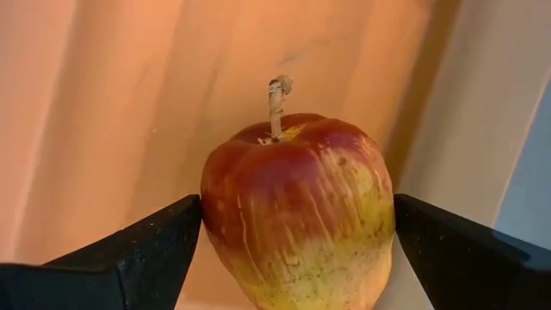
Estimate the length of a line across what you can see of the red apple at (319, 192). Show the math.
Actual size ≈ 6.5 cm
Endpoints: (201, 192), (392, 192)
Apparent size = 392 - 201 = 191 px
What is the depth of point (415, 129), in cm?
15.9
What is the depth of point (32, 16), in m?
0.116
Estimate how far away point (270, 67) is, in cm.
14.4
